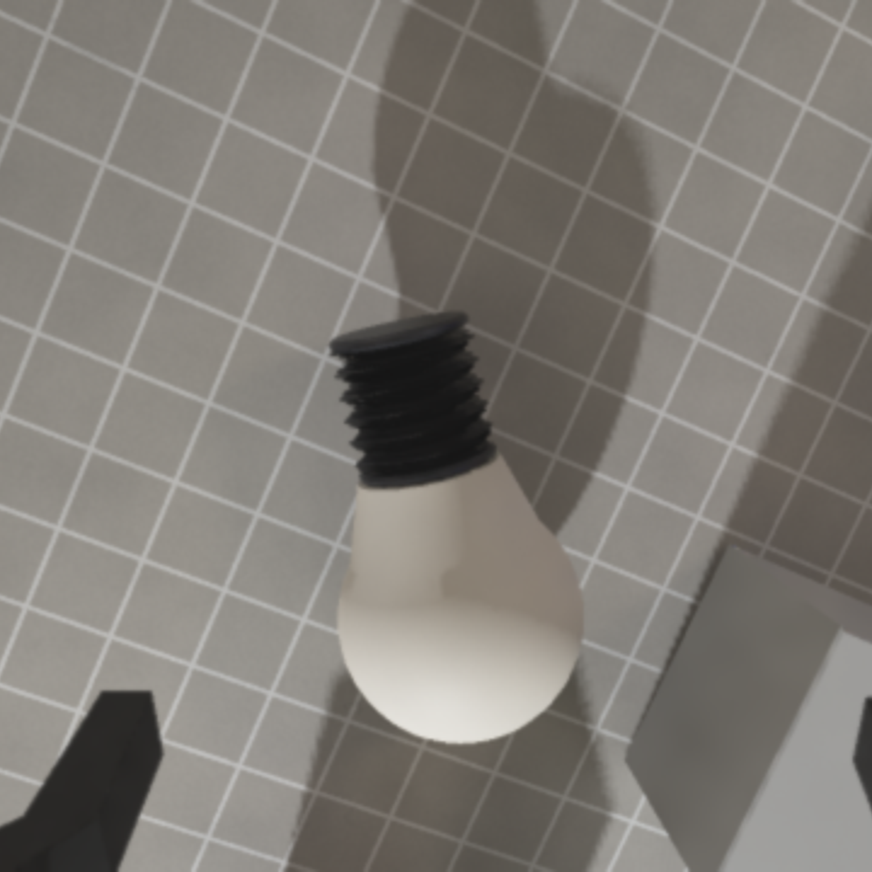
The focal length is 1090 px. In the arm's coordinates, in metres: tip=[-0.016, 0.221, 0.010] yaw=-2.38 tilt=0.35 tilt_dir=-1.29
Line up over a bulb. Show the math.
Bulb: at (444, 546)
Spot straight below the gripper: (474, 643)
Offset right in the image ≈ -0.004 m
Offset up in the image ≈ 0.015 m
Image right, in the arm's axes = (cos(yaw), sin(yaw)) = (cos(-2.38), sin(-2.38)) = (-0.724, -0.690)
Image up, in the arm's axes = (-sin(yaw), cos(yaw)) = (0.690, -0.724)
Move = offset right * image right + offset up * image up = -0.004 * (-0.724, -0.690) + 0.015 * (0.690, -0.724) = (0.013, -0.008) m
Target = tip + move = (-0.016, 0.221) + (0.013, -0.008) = (-0.003, 0.213) m
Distance to move = sqrt(0.013^2 + (-0.008)^2) = 0.015 m
Lined up before the move (within 0.02 m)? 0.015 < 0.02, so yes
